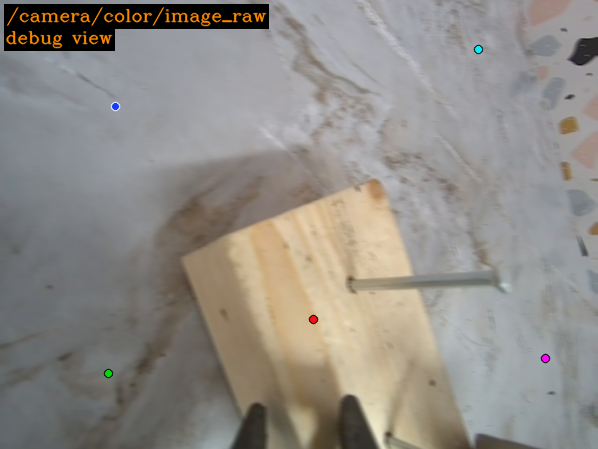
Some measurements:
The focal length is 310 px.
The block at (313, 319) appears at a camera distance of 9.6 centimetres.
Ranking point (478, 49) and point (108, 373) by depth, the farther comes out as point (478, 49).
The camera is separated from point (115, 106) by 11.2 centimetres.
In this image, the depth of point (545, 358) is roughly 28.6 centimetres.
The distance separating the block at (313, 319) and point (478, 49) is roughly 34.1 centimetres.
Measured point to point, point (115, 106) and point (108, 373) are 8.6 centimetres apart.
